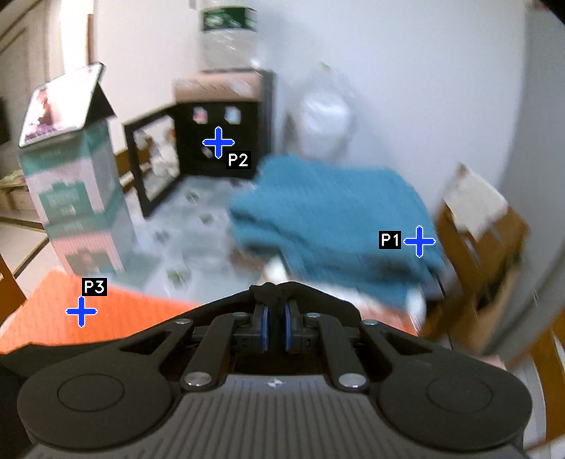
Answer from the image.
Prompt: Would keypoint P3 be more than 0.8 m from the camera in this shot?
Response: No.

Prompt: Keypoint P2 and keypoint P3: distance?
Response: About 0.624 m.

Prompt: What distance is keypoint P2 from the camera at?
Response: About 0.779 m.

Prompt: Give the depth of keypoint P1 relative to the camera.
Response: About 0.311 m.

